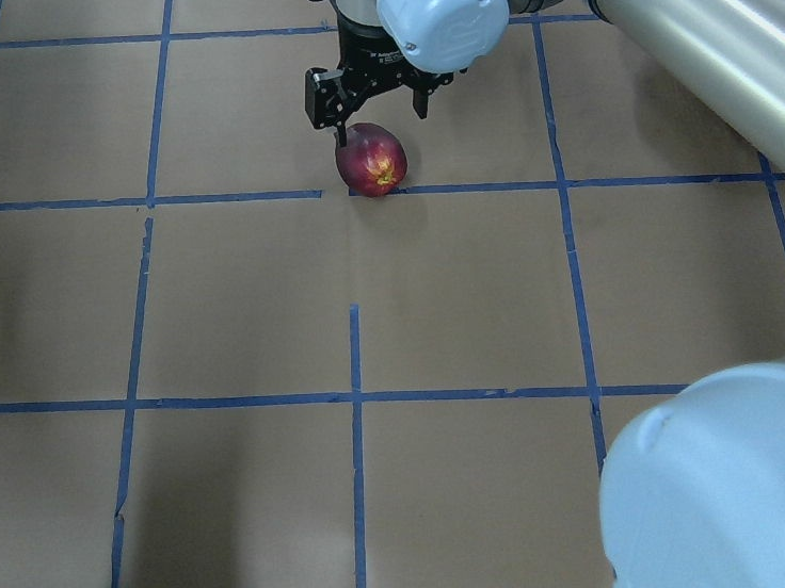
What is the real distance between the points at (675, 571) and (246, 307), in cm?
63.8
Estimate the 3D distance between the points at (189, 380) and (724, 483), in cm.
66.6
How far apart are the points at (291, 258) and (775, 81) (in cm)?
57.8
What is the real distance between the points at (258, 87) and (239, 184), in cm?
13.7
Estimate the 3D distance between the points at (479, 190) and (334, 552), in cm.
42.1
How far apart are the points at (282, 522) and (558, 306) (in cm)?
36.9
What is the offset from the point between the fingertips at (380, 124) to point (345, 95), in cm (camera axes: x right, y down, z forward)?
-3.8, -2.1, -6.2
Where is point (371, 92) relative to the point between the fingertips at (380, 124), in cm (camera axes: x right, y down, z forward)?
-1.3, -2.2, -7.6
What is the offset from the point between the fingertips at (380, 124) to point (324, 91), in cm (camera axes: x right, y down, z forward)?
-5.7, -2.1, -9.4
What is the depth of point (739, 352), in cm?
78.3
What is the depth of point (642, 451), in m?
0.235
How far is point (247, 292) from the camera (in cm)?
83.8
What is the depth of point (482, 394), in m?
0.779
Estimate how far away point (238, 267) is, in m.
0.858
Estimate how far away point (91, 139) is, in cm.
93.8
